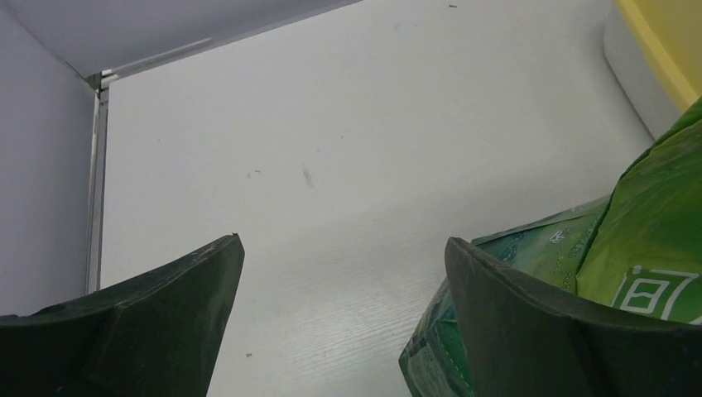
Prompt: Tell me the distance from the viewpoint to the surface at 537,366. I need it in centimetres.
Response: 7.3 cm

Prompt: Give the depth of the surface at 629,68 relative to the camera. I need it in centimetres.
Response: 38.2 cm

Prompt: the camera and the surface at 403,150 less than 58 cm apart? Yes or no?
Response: yes

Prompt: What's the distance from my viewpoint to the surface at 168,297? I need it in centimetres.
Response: 9.1 cm

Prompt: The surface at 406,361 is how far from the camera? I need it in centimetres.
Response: 31.2 cm

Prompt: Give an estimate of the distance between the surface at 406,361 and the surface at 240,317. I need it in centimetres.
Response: 17.6 cm

